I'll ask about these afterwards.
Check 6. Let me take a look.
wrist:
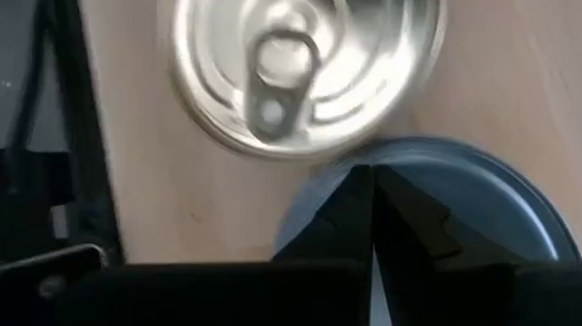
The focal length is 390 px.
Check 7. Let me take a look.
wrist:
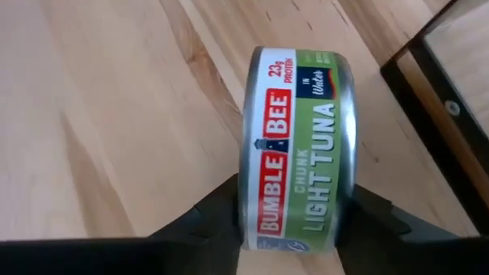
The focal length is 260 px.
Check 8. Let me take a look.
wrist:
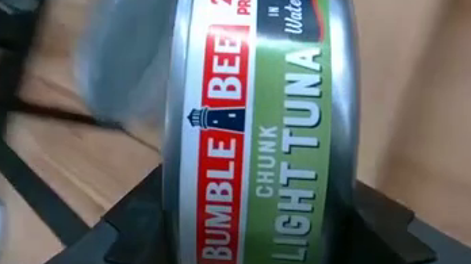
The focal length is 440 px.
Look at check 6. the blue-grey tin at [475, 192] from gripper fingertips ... 27 mm.
